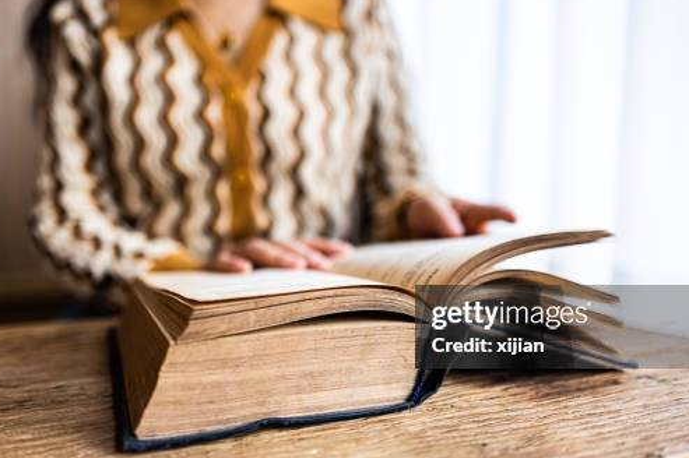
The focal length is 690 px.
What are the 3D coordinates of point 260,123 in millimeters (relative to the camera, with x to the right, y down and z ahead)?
(-113, -142, 934)

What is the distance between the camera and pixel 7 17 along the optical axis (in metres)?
2.25

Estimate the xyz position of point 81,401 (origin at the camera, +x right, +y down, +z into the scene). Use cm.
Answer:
(-17, 11, 44)

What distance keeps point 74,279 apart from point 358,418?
54 cm

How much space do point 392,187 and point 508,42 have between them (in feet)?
0.95

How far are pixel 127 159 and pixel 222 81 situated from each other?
0.54 feet

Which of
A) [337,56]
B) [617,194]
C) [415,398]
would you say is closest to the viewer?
[415,398]

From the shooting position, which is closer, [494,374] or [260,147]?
[494,374]

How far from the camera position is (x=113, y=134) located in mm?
919

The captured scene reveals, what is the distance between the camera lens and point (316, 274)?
0.50 metres

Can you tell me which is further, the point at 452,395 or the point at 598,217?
the point at 598,217

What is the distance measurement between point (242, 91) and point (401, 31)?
57 cm

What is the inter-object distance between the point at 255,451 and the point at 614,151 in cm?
67

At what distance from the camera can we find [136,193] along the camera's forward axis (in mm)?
946

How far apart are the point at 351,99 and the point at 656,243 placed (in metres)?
0.46

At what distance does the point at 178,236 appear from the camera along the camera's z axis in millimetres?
948

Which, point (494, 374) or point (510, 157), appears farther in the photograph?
point (510, 157)

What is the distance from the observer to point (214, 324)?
371mm

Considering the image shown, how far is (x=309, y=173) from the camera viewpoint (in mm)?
982

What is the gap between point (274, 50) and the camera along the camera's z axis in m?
0.94

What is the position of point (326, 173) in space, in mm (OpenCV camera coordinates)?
(-27, -81, 1013)

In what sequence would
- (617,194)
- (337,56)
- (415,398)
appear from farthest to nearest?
(337,56)
(617,194)
(415,398)

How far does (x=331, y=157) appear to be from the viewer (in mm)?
1005
